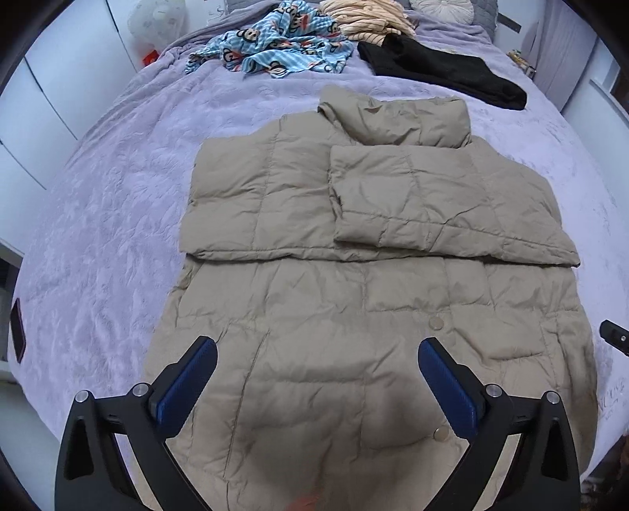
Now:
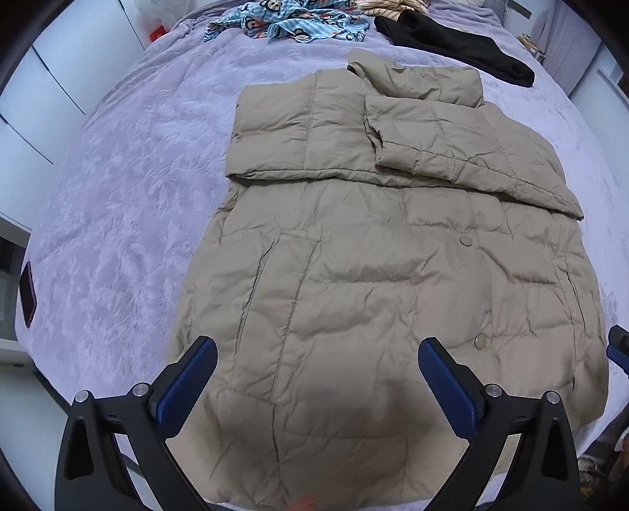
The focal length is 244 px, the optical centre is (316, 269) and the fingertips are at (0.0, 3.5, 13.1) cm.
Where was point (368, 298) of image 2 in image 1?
[313, 399]
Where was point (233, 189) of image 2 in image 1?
[187, 267]
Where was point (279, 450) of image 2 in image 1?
out of view
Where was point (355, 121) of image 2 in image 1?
[317, 181]
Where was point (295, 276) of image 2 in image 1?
[240, 374]
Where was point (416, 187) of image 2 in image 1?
[383, 260]
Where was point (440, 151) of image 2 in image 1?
[413, 215]
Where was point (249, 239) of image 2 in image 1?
[200, 327]
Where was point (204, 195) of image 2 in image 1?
[164, 266]
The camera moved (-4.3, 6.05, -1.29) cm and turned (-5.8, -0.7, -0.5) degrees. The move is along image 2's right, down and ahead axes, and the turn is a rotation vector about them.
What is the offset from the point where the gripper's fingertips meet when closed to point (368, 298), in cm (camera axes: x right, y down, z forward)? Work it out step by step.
Same point in image 1: (313, 399)
Lens distortion: too large to triangulate
Depth: about 19.5 cm
Right of the camera = (x - centre x) * depth / focal length = (368 - 316) * 19.5 / 244 = 4.2 cm
Down from the camera = (y - centre y) * depth / focal length = (298 - 269) * 19.5 / 244 = 2.3 cm
From the fingertips = (right, down, depth) - fingertips = (4.2, 2.3, 19.5) - (0.0, 3.5, 13.1) = (4.2, -1.2, 6.4) cm
Would closing now pinch that exact spot? no
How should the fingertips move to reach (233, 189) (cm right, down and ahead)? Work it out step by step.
Same point in image 1: (187, 267)
Lens distortion: too large to triangulate
Depth: about 24.8 cm
Right of the camera: about -9.2 cm
Down from the camera: about -8.8 cm
From the fingertips = (right, down, depth) - fingertips = (-9.2, -8.8, 24.8) - (0.0, 3.5, 13.1) = (-9.2, -12.3, 11.7) cm
Would closing now pinch that exact spot? no
